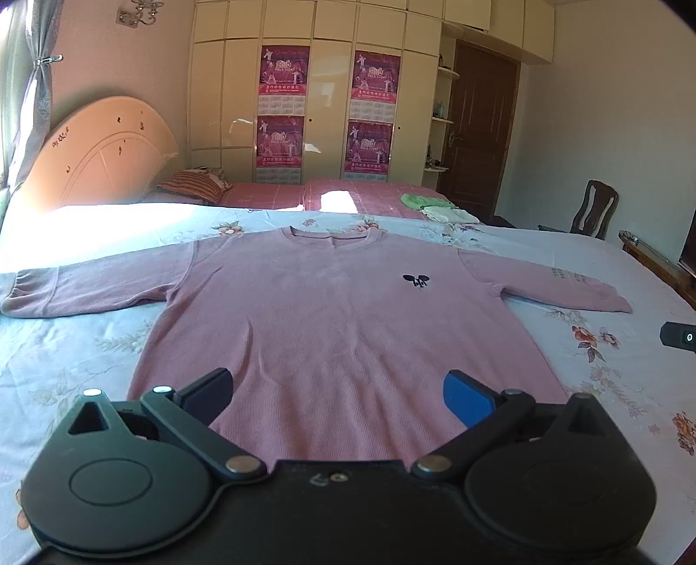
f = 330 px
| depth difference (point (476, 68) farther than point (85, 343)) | 2.23 m |
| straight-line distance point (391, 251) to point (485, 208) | 3.41 m |
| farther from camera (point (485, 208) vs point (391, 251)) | Point (485, 208) |
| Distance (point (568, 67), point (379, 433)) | 3.60 m |
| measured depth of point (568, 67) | 1.94 m |
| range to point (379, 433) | 0.27 m |
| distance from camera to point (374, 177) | 2.70 m |
